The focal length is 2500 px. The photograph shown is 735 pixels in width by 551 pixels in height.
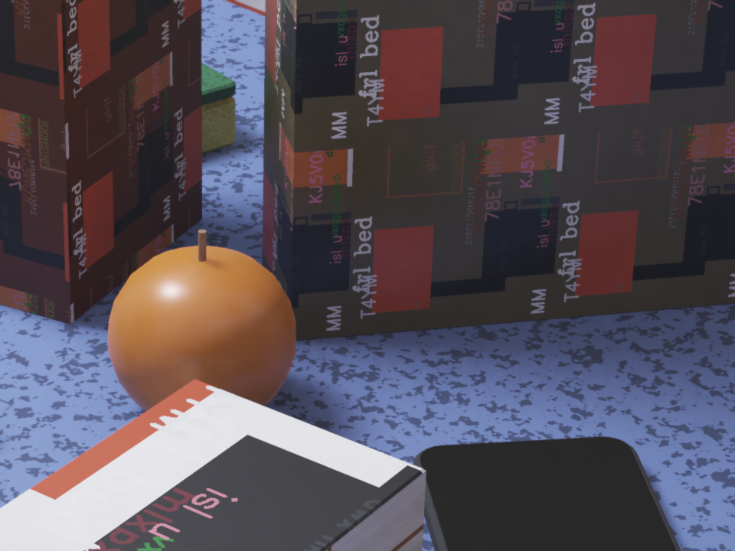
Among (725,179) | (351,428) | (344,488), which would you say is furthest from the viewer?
(725,179)

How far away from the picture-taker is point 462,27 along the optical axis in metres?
0.81

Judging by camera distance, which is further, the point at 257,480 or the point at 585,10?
the point at 585,10

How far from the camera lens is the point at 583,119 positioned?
83.6cm

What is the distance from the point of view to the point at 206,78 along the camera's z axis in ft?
3.21

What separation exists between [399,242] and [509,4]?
91 millimetres

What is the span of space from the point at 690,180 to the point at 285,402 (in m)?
0.16

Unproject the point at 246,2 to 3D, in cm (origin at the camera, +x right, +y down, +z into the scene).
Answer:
(-14.6, -33.0, 301.6)

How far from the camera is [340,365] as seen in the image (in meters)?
0.84

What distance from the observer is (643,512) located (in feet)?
2.47

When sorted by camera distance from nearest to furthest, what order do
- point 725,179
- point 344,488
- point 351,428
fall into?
point 344,488, point 351,428, point 725,179

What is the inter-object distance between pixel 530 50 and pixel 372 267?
9.2cm

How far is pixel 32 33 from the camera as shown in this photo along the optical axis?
812 millimetres

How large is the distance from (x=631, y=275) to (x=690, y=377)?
4.8 cm

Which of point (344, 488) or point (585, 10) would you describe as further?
point (585, 10)

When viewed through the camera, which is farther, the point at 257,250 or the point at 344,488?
the point at 257,250

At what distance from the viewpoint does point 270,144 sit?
86.0cm

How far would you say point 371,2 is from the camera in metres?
0.80

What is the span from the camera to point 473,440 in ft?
2.63

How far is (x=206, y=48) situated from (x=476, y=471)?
356 millimetres

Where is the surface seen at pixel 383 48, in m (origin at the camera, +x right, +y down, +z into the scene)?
(0.005, -0.073, 0.808)

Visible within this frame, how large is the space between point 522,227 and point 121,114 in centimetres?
14.3

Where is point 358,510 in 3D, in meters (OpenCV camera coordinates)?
(-0.002, 0.066, 0.697)
